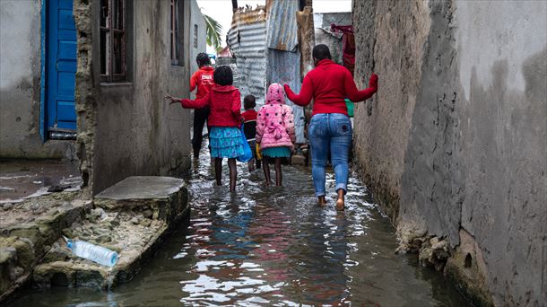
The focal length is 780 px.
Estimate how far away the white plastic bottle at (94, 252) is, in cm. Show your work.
Edges: (65, 240), (118, 258)
Actual span ≈ 38.3 cm
Span in the image = √((118 − 65)² + (258 − 240)²) = 56 px
Depth = focal length × actual span / span in the image = 780 × 38.3 / 56 = 533.5 cm
